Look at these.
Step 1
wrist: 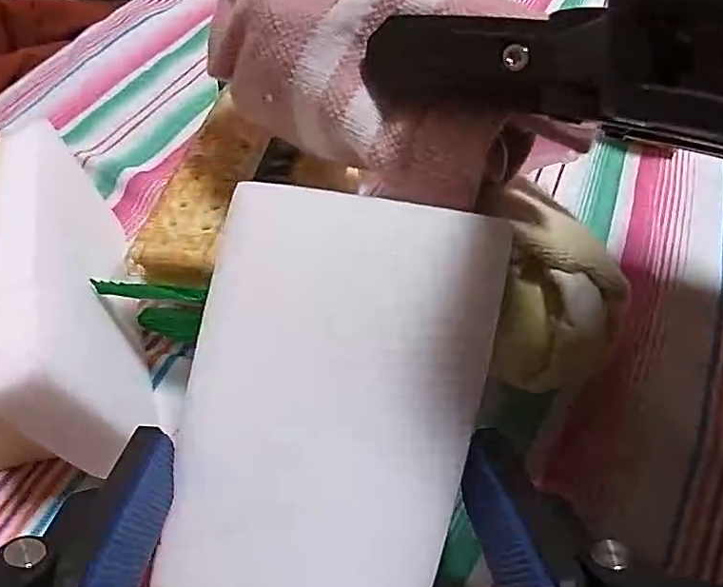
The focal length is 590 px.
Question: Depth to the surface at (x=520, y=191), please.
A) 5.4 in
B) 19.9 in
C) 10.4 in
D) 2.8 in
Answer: A) 5.4 in

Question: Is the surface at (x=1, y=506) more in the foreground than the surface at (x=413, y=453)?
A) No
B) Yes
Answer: A) No

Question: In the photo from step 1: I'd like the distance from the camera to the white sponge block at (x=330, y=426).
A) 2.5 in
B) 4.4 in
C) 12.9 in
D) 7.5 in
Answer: B) 4.4 in

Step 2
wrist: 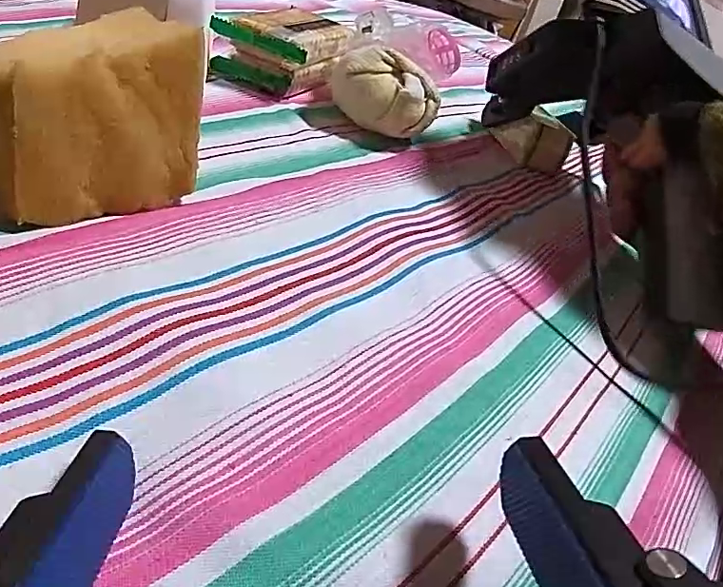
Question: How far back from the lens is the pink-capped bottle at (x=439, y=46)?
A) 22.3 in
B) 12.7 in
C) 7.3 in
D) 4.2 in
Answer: B) 12.7 in

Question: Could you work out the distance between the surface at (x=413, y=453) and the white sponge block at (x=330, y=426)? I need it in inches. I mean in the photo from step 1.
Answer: 0.7 in

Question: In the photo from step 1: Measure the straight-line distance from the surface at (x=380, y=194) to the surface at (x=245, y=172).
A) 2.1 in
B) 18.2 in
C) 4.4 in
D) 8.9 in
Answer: A) 2.1 in

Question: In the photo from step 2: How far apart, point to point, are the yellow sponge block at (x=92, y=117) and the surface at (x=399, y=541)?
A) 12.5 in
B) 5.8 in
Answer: B) 5.8 in

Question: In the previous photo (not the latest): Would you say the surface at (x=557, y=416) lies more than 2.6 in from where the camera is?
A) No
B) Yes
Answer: B) Yes

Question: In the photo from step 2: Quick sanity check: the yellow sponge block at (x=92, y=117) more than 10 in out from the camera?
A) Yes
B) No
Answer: B) No

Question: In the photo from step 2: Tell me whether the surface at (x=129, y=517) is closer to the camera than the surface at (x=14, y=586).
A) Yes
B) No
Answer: B) No

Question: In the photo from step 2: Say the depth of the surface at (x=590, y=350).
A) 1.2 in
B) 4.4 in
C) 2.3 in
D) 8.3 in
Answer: D) 8.3 in

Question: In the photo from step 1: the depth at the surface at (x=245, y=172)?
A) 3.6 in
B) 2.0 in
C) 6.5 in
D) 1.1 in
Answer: C) 6.5 in

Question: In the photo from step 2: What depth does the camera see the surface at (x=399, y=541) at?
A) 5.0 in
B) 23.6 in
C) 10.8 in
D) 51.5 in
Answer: A) 5.0 in

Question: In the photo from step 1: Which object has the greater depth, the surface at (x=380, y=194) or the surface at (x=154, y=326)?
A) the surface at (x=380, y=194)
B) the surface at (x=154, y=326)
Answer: B) the surface at (x=154, y=326)

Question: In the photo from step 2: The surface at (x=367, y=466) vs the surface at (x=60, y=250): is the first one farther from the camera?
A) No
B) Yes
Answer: A) No

